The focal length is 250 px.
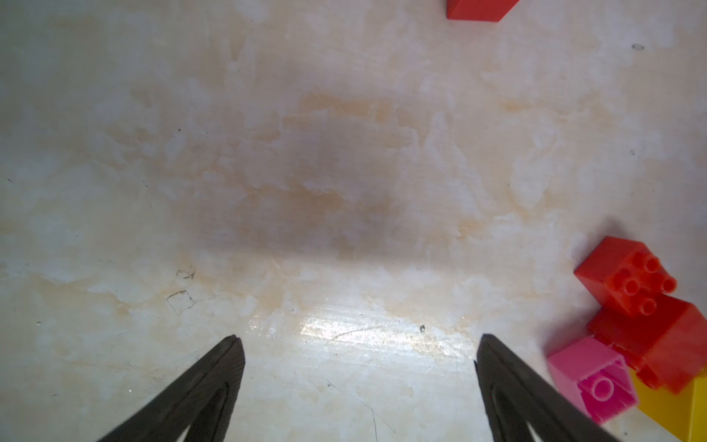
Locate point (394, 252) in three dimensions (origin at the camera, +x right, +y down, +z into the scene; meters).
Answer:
(0.023, 0.023, 0.149)

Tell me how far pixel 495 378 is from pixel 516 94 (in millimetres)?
142

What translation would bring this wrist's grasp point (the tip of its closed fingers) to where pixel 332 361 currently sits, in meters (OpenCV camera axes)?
(-0.015, 0.036, 0.057)

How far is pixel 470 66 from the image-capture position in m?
0.144

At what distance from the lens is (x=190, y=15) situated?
5.12 inches

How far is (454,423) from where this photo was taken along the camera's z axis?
16.2 cm

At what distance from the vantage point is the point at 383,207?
0.146 meters

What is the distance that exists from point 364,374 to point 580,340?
0.143 m

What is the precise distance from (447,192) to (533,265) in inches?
2.87

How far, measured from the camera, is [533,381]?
72 mm

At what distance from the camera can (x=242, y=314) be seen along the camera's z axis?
0.476ft

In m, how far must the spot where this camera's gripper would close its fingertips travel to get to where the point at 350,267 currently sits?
0.056

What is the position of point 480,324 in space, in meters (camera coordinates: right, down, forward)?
(0.079, 0.067, 0.157)

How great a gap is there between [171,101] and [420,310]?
18.0cm

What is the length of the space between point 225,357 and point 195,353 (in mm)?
82

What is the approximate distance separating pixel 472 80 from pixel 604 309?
0.534ft

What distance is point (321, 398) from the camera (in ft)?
0.503

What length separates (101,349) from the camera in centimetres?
14.0

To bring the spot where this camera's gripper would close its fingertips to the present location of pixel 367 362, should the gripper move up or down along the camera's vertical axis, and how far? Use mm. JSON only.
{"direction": "down", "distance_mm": 37}

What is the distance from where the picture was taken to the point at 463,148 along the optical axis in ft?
0.483

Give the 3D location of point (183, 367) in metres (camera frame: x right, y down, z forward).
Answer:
(-0.101, 0.085, 0.145)

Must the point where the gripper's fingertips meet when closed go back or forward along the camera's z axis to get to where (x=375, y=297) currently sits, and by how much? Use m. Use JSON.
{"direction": "forward", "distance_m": 0.055}
